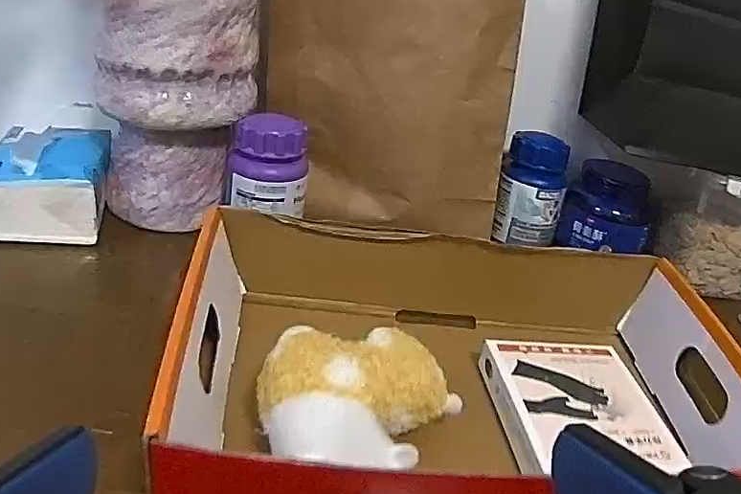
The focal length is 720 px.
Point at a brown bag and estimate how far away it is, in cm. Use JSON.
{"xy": [391, 29], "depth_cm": 53.1}
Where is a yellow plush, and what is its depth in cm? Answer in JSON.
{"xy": [332, 400], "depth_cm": 33.3}
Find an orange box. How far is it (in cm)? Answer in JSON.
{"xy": [263, 275], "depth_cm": 48.5}
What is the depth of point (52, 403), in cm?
37.6
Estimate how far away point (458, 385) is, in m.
0.44
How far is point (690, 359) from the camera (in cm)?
42.7
